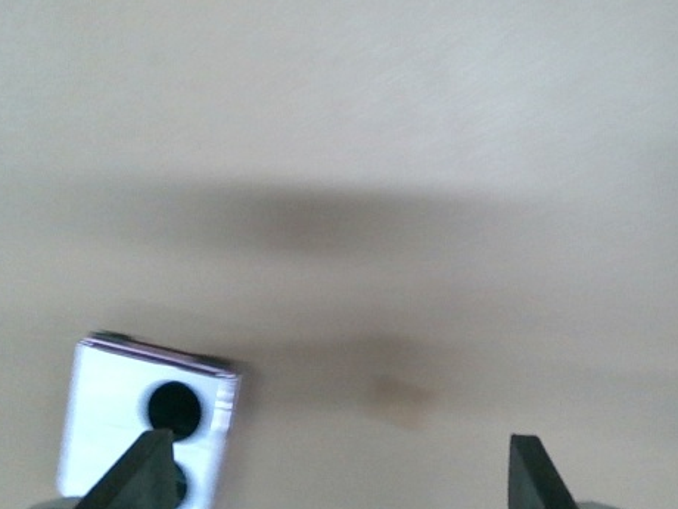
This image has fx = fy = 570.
| spatial distance the phone @ (128, 407) to the spot at pixel (607, 105) | 26.6 centimetres |
| viewer distance to the phone @ (128, 407) | 28.5 centimetres |
| distance from camera to the spot at pixel (202, 397) | 27.8 centimetres |
